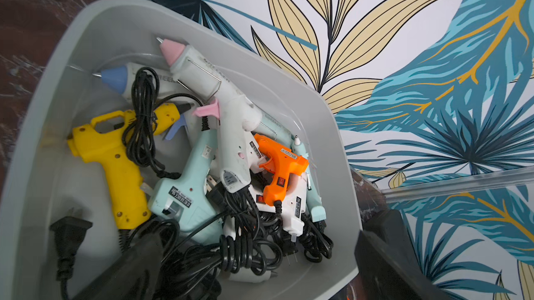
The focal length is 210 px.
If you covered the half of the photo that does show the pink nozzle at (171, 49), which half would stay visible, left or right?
Right.

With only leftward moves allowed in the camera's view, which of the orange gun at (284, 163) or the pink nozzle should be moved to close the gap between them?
The orange gun.

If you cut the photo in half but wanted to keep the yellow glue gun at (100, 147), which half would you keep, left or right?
Left.

